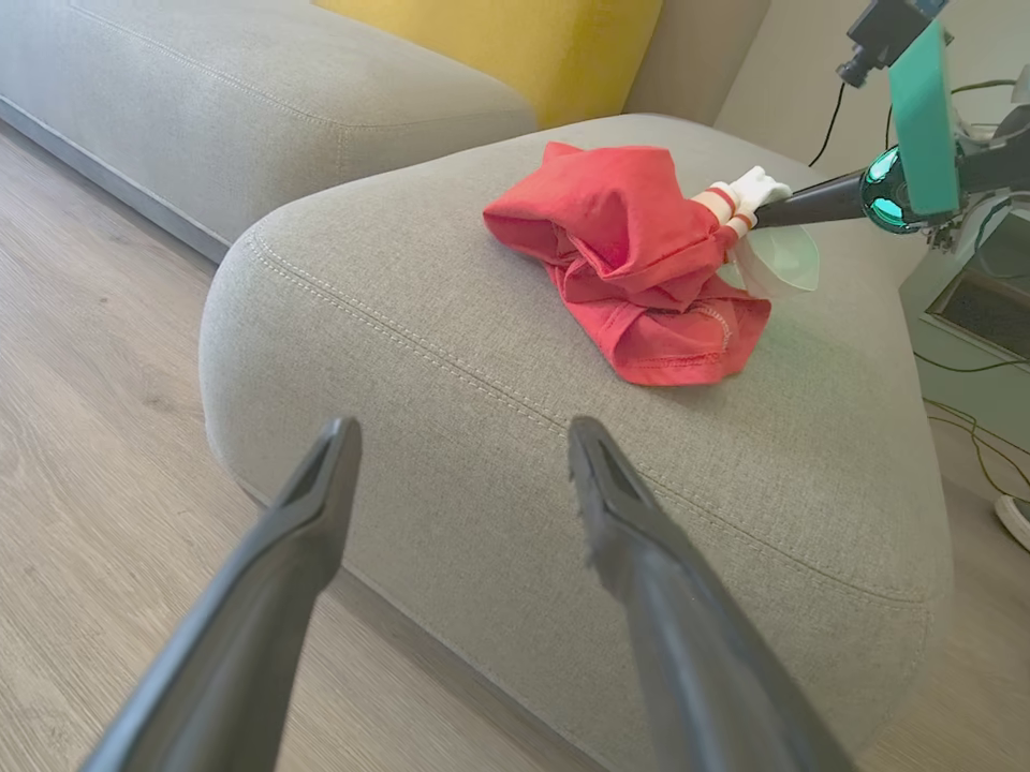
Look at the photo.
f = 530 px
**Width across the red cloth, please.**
9.7 cm

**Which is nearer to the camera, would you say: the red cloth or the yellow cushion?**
the red cloth

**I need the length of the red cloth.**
18.6 cm

